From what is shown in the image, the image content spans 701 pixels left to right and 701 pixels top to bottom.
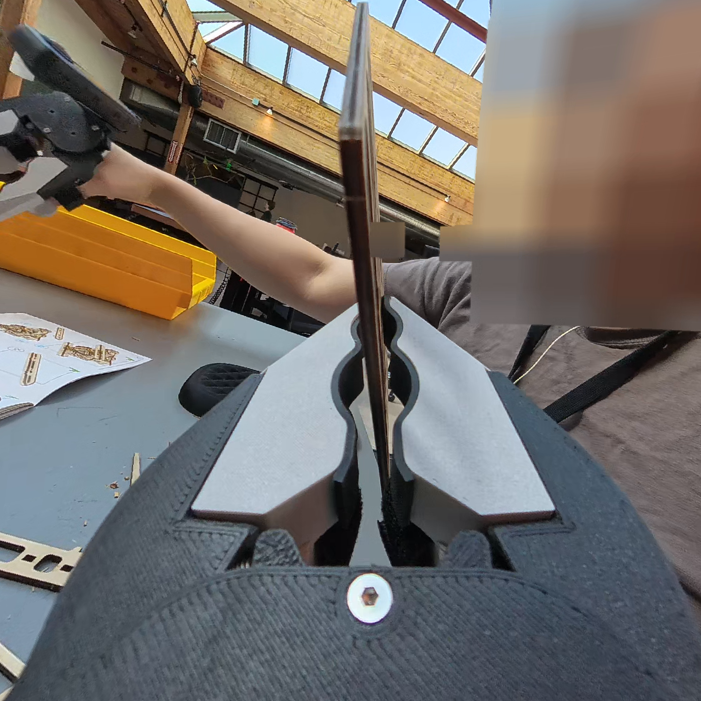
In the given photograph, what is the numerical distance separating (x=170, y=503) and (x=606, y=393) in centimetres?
30.5

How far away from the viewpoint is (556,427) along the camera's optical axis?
0.077m

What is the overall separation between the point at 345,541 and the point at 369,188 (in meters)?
0.250

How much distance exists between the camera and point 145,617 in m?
0.053

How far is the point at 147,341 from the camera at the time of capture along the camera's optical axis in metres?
0.489

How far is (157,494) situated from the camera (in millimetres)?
72

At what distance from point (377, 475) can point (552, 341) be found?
0.680ft

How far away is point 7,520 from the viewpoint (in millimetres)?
203

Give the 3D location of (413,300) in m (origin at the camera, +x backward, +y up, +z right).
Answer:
(-0.481, 0.067, 0.085)

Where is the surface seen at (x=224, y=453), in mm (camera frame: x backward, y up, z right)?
(-78, -20, -24)

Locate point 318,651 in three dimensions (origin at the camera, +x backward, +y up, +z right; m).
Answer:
(-0.048, -0.036, -0.003)

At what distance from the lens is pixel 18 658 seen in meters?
0.154

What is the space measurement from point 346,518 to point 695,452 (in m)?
0.229

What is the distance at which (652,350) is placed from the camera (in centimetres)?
26.0

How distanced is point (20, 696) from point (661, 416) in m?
0.319

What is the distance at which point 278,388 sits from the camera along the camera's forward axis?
0.308ft

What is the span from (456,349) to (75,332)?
0.461 metres

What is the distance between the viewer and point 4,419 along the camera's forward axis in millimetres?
270
